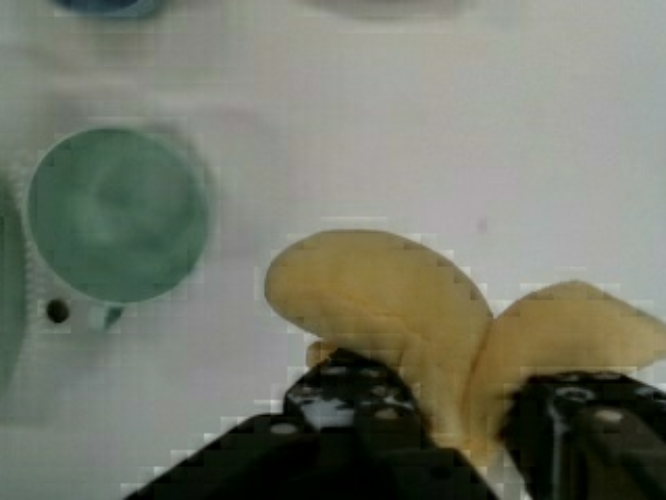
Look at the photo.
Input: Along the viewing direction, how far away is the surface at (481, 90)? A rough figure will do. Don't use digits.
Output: twenty inches
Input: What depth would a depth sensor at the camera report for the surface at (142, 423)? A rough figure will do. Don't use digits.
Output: nineteen inches
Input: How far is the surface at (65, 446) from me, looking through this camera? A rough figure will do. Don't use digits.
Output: nineteen inches
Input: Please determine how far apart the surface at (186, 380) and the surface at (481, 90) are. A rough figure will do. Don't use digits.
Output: twelve inches
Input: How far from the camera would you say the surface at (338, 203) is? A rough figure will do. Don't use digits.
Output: twenty inches
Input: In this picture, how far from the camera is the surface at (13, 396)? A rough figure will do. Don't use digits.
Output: nineteen inches
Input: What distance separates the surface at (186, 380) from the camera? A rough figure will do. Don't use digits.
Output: nineteen inches
